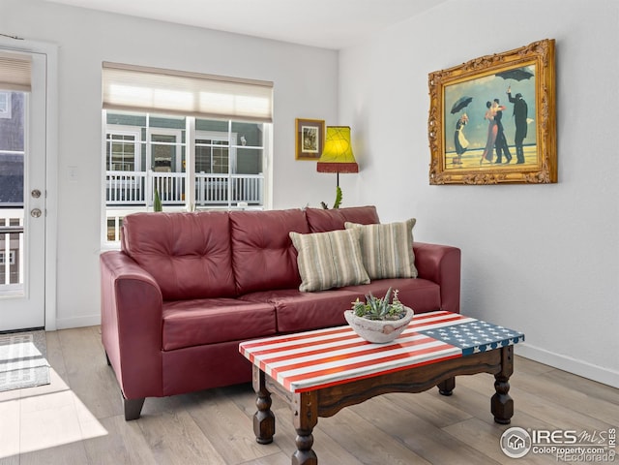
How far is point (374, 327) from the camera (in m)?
2.08
